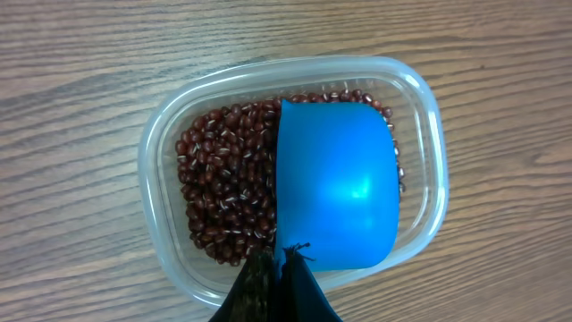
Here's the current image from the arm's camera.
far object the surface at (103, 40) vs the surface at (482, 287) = The surface at (482, 287)
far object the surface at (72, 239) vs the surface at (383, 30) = The surface at (383, 30)
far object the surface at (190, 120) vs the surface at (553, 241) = The surface at (553, 241)
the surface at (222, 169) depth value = 6.2 inches
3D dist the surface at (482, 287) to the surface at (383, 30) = 9.8 inches
